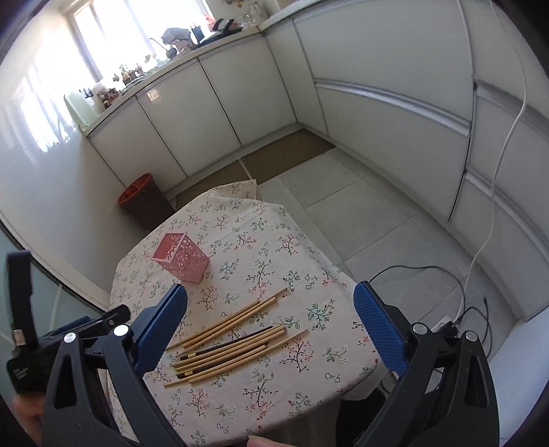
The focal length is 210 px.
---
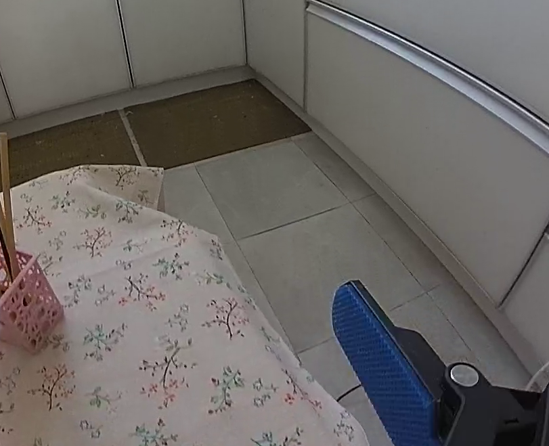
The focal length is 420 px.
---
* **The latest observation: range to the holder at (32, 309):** 0.376 m
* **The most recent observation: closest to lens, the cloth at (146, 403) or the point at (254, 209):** the cloth at (146, 403)
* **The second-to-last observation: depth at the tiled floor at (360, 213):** 0.743 m
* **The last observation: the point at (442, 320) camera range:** 0.764 m
